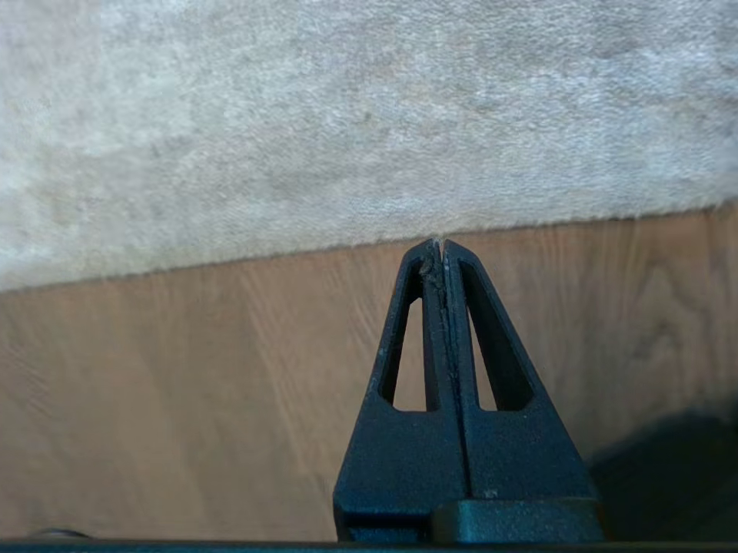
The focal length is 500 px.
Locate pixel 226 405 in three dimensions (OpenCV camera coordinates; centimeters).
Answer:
(-16.5, 15.1, 58.3)

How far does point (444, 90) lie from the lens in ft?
1.347

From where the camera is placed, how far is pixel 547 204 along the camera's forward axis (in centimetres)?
43.2

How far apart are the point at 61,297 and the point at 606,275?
0.565 meters

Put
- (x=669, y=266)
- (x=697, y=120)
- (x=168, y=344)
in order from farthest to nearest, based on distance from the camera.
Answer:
(x=168, y=344) → (x=669, y=266) → (x=697, y=120)

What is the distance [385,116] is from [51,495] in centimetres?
66.0

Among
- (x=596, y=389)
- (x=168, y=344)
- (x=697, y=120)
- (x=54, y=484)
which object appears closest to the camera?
(x=697, y=120)

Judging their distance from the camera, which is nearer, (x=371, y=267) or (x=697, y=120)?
(x=697, y=120)

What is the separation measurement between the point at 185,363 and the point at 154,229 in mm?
161

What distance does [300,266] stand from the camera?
498 millimetres

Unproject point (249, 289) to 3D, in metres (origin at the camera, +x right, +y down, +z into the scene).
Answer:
(-0.122, 0.014, 0.517)

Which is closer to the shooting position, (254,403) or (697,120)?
(697,120)

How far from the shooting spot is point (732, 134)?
1.282 ft

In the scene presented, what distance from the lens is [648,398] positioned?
1.702ft

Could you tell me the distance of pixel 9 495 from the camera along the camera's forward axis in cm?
68.2

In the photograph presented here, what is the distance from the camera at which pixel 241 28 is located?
0.411 metres

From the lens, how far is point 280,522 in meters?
0.646

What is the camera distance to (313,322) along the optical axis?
20.64 inches

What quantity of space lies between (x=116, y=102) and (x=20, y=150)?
0.109m

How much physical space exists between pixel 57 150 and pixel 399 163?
1.030 feet

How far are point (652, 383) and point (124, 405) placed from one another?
600mm

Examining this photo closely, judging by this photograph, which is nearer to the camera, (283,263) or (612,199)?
(612,199)

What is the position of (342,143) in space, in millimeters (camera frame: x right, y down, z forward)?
(-23, -116, 437)
